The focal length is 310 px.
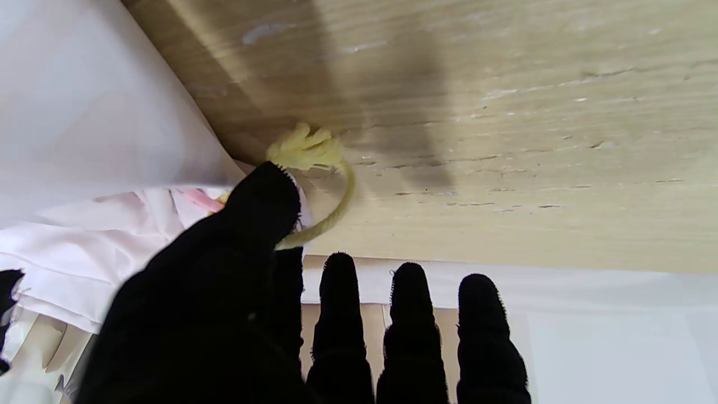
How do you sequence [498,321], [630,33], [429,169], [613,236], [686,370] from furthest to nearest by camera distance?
[686,370], [613,236], [429,169], [498,321], [630,33]

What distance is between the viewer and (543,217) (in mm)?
216

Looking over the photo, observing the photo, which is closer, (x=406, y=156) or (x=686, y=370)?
(x=406, y=156)

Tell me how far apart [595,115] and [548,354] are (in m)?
0.320

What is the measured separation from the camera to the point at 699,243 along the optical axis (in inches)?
9.15

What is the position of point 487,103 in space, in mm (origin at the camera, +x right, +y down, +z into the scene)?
(52, -39, 114)

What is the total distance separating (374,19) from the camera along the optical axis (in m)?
0.087

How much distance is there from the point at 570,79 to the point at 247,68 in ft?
0.362

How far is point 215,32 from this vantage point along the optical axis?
0.098 meters

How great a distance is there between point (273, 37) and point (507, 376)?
135mm

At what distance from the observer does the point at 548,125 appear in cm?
12.2

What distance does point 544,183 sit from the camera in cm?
16.9

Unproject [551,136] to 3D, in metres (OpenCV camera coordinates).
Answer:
(0.086, -0.030, 0.128)

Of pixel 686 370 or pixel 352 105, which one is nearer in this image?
pixel 352 105

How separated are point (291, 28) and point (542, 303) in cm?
39.2

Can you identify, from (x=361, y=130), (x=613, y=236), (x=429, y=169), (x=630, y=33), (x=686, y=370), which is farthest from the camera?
(x=686, y=370)

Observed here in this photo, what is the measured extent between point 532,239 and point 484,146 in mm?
171

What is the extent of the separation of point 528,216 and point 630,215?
0.059 m

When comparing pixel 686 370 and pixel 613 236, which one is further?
pixel 686 370

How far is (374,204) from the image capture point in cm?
23.2

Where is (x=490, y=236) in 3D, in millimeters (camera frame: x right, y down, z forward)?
(129, 26, 275)

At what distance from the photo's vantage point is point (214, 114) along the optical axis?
0.143 m

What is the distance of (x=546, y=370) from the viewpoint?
0.327m
